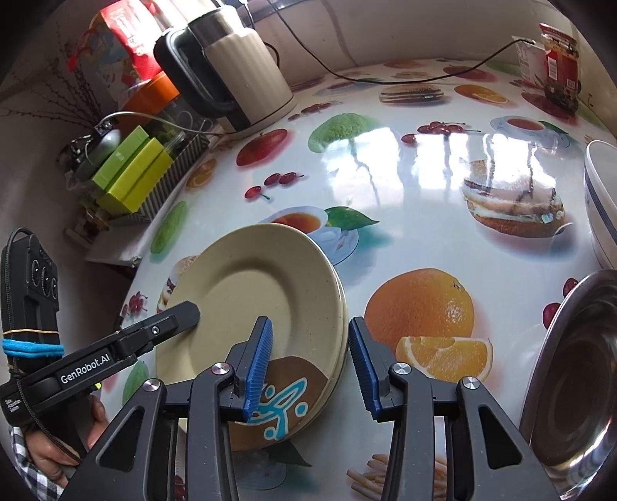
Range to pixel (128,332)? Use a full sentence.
The distance from the camera to pixel (128,332) is 10 centimetres.

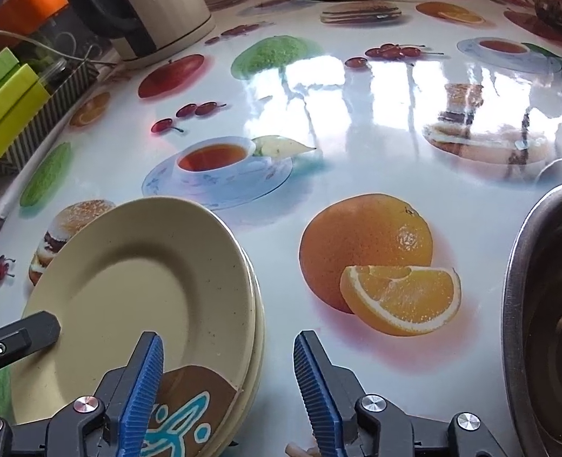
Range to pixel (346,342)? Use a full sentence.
The distance from the camera to pixel (346,342) is 13 centimetres.

